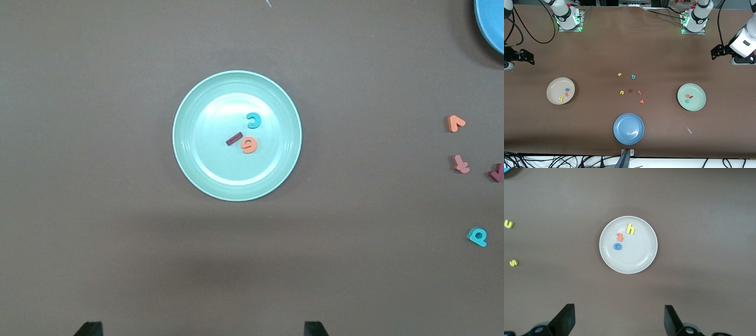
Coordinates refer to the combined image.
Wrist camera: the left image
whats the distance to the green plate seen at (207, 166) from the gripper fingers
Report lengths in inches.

15.7

